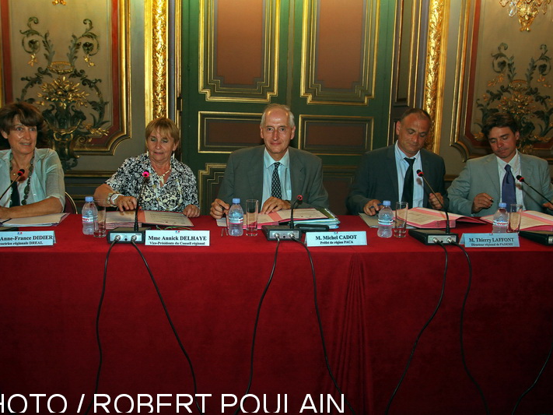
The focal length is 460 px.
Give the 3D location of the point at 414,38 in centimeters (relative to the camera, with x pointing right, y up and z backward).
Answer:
(125, 153, -422)

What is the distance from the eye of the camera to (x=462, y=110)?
4361 mm

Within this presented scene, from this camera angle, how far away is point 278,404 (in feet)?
5.55

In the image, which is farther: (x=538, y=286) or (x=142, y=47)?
(x=142, y=47)

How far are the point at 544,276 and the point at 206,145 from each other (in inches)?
120

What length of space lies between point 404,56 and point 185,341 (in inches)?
142

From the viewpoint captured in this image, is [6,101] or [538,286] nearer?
[538,286]

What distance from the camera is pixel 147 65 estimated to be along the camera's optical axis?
12.7 ft

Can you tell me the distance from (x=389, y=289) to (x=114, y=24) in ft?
10.8

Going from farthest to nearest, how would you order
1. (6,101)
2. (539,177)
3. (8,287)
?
(6,101) → (539,177) → (8,287)

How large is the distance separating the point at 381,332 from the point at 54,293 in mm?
1160

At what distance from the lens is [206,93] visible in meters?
4.13

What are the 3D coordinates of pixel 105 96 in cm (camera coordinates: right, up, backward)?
(-145, 93, -391)

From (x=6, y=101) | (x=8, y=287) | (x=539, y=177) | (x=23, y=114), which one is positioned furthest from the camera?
(x=6, y=101)

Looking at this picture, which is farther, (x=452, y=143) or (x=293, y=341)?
(x=452, y=143)

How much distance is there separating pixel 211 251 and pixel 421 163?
6.12ft

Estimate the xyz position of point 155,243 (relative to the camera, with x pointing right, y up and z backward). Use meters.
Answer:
(-0.44, -0.13, -1.67)

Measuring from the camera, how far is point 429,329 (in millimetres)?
1730

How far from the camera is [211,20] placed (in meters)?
4.05

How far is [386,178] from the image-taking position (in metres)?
2.97

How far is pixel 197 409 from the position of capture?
1.65 metres

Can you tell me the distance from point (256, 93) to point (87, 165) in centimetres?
161

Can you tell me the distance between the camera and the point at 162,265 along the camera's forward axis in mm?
1601
